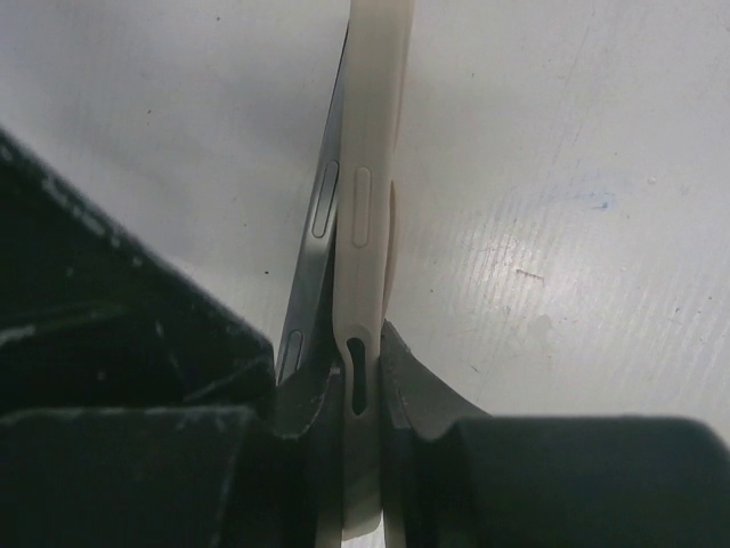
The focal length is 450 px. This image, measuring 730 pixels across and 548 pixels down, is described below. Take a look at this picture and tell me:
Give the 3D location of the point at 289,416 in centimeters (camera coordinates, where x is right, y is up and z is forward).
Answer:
(-1.3, -2.3, 7.5)

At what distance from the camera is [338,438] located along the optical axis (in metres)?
0.103

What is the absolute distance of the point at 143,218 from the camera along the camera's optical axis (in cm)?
18.5

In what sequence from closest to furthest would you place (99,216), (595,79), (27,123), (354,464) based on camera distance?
(99,216), (354,464), (595,79), (27,123)

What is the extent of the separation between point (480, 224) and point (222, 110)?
110 millimetres

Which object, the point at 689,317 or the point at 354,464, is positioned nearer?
the point at 354,464

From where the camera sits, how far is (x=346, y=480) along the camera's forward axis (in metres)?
0.111

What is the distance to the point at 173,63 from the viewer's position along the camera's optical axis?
6.81 inches

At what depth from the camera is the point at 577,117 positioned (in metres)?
0.160

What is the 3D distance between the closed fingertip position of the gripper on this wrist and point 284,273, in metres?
0.049

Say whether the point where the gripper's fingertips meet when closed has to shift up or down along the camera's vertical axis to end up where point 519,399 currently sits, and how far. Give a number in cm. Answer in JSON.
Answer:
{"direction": "down", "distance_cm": 3.0}

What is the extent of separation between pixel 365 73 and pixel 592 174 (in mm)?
104

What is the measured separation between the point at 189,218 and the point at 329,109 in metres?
0.072

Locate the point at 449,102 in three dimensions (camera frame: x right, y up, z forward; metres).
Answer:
(0.031, 0.066, 0.164)

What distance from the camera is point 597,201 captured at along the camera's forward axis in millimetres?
163

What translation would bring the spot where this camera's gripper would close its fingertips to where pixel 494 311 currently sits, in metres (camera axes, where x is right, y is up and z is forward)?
(0.051, 0.005, 0.024)

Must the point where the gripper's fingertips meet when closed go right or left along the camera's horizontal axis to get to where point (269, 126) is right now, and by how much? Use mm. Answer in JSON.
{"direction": "left", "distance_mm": 36}

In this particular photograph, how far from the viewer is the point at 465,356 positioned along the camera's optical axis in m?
0.178

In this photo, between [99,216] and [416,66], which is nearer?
[99,216]

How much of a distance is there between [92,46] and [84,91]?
0.018m

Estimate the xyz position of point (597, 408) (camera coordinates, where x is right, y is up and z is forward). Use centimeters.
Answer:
(9.1, -5.1, 17.5)

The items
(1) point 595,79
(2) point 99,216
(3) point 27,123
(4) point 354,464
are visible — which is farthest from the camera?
(3) point 27,123

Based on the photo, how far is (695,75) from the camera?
0.503ft

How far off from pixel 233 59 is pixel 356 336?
0.125m

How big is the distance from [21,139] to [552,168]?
0.216 metres

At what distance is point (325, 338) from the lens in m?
0.119

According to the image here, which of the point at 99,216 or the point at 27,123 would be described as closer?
the point at 99,216
